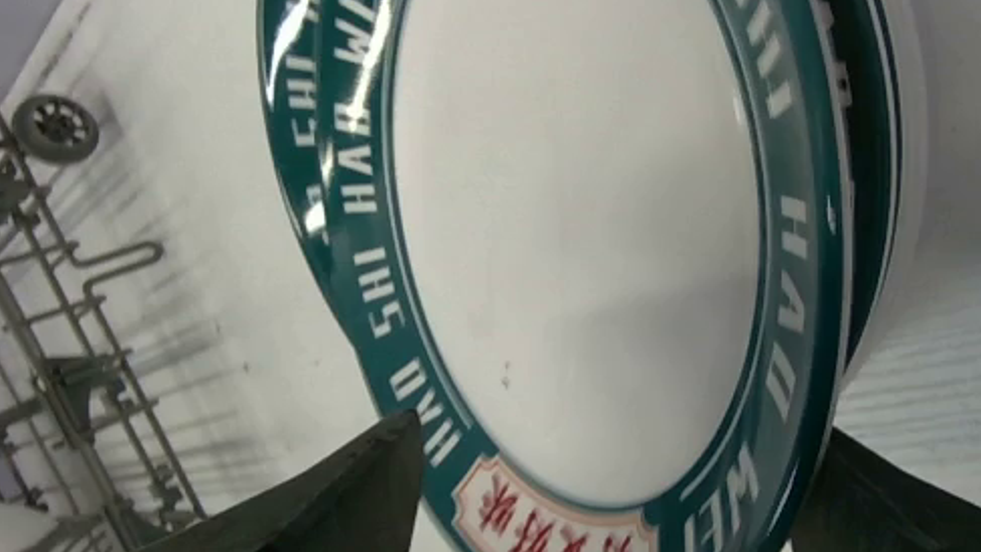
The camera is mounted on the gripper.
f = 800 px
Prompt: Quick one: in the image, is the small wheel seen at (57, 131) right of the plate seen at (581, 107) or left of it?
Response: left

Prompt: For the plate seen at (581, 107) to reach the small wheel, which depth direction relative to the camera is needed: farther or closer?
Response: farther

